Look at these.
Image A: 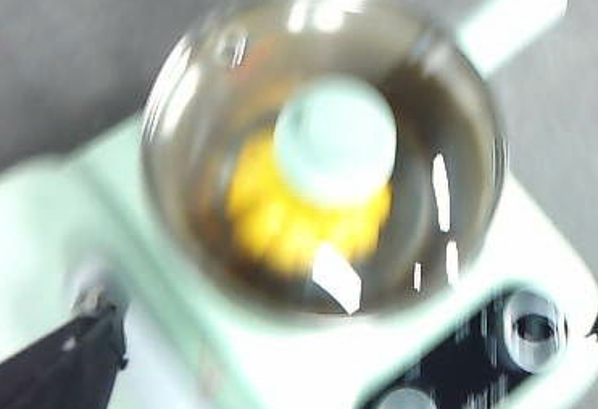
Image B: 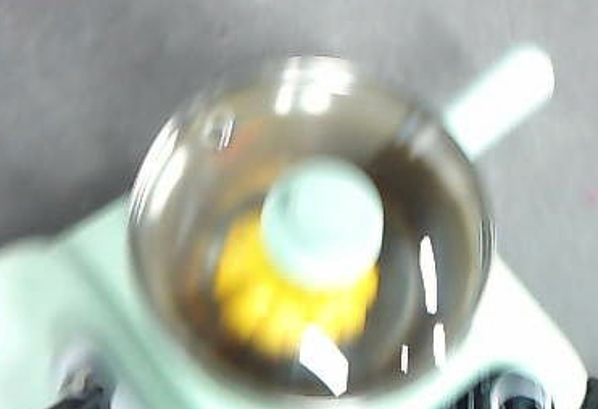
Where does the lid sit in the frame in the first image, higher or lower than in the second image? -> Higher.
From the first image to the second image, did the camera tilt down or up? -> Up.
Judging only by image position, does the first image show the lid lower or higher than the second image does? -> Higher.
